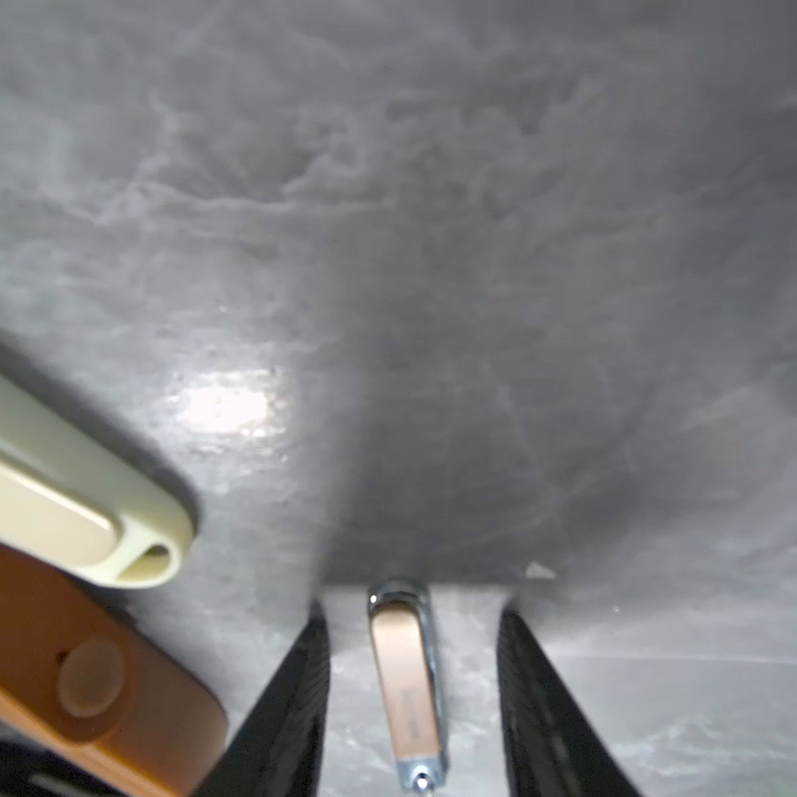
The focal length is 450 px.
Prompt: how far should the hand go to the side and up or down to be in front of the copper clipper located at 406,679
Answer in m.
Response: Right by 0.003 m, then down by 0.002 m

